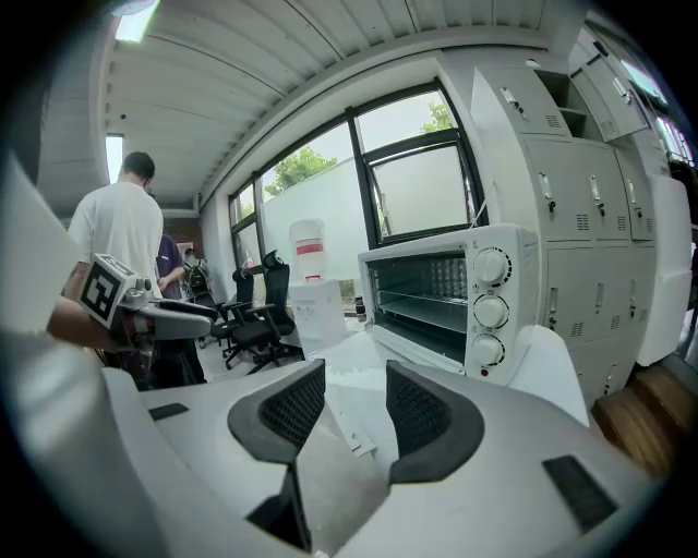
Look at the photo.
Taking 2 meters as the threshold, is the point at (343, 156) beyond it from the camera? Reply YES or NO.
NO
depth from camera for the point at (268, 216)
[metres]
2.16 meters
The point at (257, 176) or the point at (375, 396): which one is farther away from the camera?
the point at (257, 176)
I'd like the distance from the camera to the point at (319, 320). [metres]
1.15 meters
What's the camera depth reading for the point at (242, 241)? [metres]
2.57 meters
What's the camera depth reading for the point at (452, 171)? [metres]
1.13 meters
